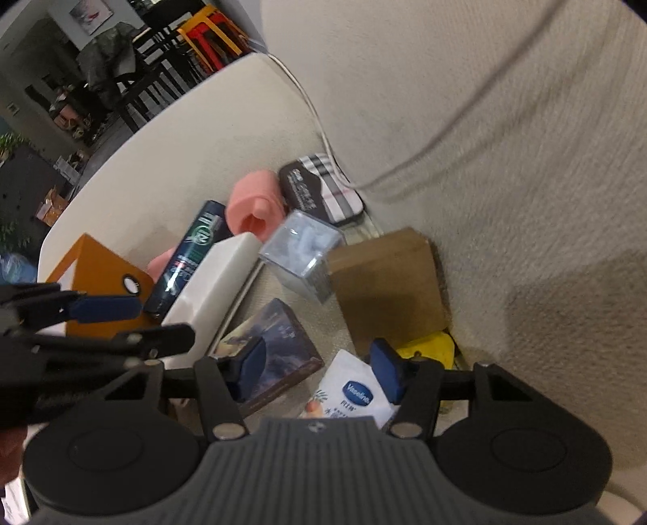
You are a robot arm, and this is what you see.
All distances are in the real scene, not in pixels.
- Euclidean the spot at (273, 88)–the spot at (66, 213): 0.394 meters
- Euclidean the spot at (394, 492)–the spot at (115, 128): 4.585 meters
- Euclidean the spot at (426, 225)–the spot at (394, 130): 0.057 meters
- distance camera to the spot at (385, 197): 0.203 meters
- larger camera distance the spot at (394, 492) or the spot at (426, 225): the spot at (426, 225)
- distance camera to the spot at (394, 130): 0.155 meters
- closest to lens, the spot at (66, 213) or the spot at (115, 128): the spot at (66, 213)
